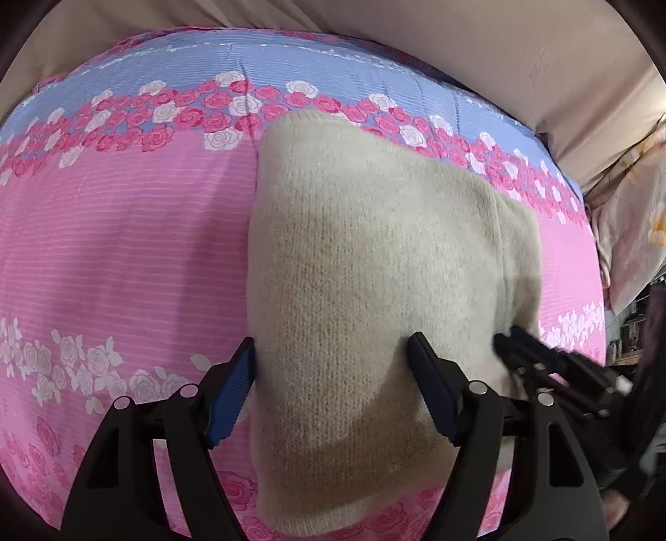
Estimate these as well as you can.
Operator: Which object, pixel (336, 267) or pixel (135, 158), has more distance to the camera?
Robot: pixel (135, 158)
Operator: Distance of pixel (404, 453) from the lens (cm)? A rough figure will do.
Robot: 9 centimetres
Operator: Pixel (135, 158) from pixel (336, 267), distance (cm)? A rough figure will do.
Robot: 21 centimetres
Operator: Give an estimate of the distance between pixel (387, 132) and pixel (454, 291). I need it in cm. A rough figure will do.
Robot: 21 centimetres
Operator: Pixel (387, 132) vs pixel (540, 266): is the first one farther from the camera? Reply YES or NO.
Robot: YES
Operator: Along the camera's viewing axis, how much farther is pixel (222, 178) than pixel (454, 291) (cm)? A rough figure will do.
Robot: 4 centimetres
